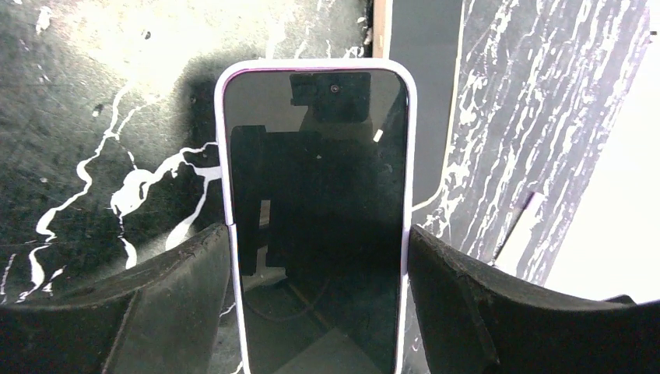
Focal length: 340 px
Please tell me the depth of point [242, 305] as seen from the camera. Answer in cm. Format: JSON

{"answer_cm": 14.3}

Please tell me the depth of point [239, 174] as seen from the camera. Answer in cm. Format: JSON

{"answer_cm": 13.0}

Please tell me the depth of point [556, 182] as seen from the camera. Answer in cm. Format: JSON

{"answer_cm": 50.4}

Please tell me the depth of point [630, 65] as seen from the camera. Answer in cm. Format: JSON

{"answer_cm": 58.6}

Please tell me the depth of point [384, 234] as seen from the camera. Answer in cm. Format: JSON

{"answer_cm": 13.9}

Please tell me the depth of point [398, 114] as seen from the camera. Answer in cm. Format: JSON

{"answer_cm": 12.8}

